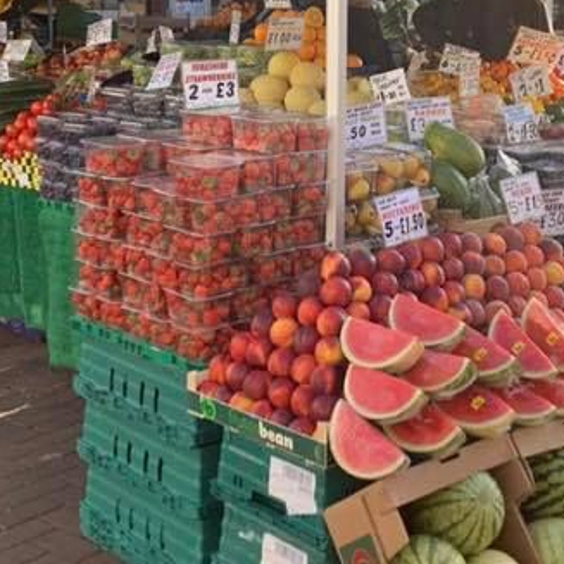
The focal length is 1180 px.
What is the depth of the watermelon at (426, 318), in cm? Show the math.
Edge pixels: (388, 305), (461, 340)
True span ≈ 22.1 cm
Apparent span = √((461 - 388)² + (340 - 305)²) = 81 px
Depth = focal length · true span / apparent span = 1180 · 22.1 / 81 = 322.0 cm
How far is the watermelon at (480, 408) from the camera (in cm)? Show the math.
Edge pixels: (442, 411), (513, 411)
True span ≈ 18.8 cm
Apparent span = 513 - 442 = 71 px
Depth = focal length · true span / apparent span = 1180 · 18.8 / 71 = 312.5 cm
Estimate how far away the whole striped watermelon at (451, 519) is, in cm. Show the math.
Edge pixels: (412, 532), (501, 490)
True span ≈ 25.2 cm
Apparent span = √((501 - 412)² + (532 - 490)²) = 98 px
Depth = focal length · true span / apparent span = 1180 · 25.2 / 98 = 303.4 cm
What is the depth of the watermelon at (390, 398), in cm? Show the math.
Edge pixels: (345, 375), (427, 403)
True span ≈ 22.0 cm
Apparent span = √((427 - 345)² + (403 - 375)²) = 87 px
Depth = focal length · true span / apparent span = 1180 · 22.0 / 87 = 298.4 cm
